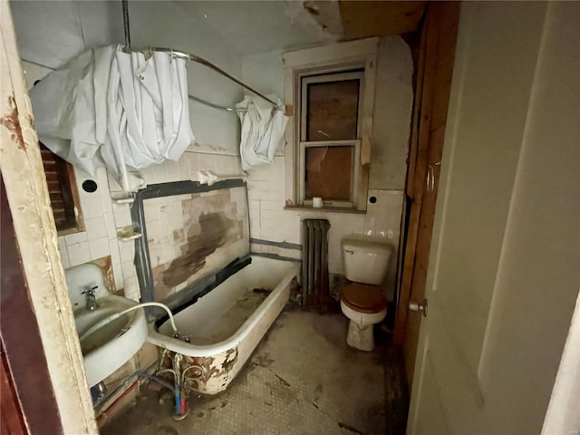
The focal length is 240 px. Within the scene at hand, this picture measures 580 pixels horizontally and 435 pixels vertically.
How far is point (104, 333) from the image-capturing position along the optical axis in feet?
3.92

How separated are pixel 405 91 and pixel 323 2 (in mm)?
931

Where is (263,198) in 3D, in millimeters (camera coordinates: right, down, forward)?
(-287, -200, 2617)

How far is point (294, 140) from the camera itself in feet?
7.93

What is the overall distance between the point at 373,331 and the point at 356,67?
228cm

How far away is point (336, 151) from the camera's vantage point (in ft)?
7.90

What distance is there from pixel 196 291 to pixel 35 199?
181cm

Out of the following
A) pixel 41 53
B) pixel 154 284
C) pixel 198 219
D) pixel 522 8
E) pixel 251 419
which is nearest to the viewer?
pixel 522 8

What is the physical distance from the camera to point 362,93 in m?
2.20

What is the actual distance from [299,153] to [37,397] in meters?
2.33

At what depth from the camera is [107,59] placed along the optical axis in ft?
3.56

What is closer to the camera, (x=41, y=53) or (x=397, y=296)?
(x=41, y=53)

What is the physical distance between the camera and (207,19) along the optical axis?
184 centimetres

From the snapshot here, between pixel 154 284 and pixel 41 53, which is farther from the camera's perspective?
pixel 154 284

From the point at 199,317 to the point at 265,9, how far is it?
7.69ft

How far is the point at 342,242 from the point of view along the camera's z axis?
2.34 meters

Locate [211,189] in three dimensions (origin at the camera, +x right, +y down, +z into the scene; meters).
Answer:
(-0.69, -0.24, 2.15)

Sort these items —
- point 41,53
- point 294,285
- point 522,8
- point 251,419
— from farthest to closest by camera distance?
point 294,285, point 251,419, point 41,53, point 522,8

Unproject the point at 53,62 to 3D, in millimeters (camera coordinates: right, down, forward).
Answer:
(-1077, -709, 1111)

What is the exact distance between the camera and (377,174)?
2203 mm

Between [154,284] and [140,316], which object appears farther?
[154,284]

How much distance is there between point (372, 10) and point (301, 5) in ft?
1.54

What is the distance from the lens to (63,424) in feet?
1.48
